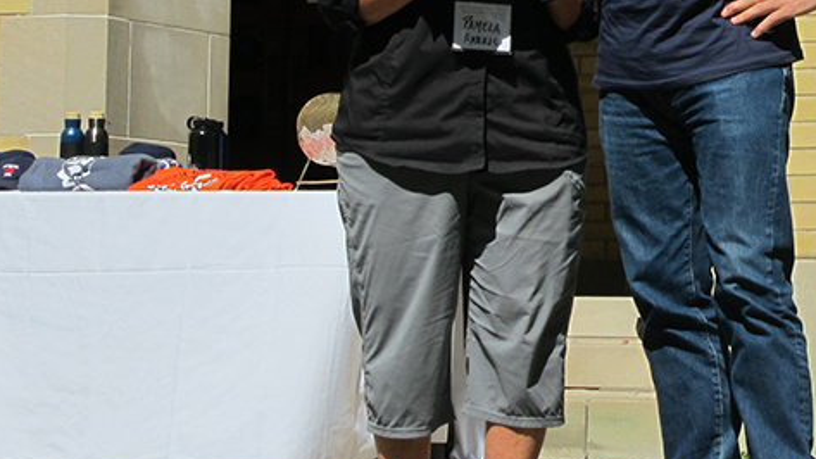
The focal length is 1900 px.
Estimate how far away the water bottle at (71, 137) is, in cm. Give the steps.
Edges: (72, 111), (71, 157)
True size ≈ 17.0 cm
Size in pixels = √((72 - 71)² + (157 - 111)²) = 46 px
Distance from the camera = focal length × true size / size in pixels = 1900 × 17.0 / 46 = 702.2 cm
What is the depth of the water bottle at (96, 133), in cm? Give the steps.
Edges: (96, 110), (96, 156)
True size ≈ 17.0 cm
Size in pixels = 156 - 110 = 46 px
Distance from the camera = focal length × true size / size in pixels = 1900 × 17.0 / 46 = 702.2 cm
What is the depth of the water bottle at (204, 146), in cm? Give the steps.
Edges: (206, 117), (206, 169)
True size ≈ 19.3 cm
Size in pixels = 169 - 117 = 52 px
Distance from the camera = focal length × true size / size in pixels = 1900 × 19.3 / 52 = 705.2 cm
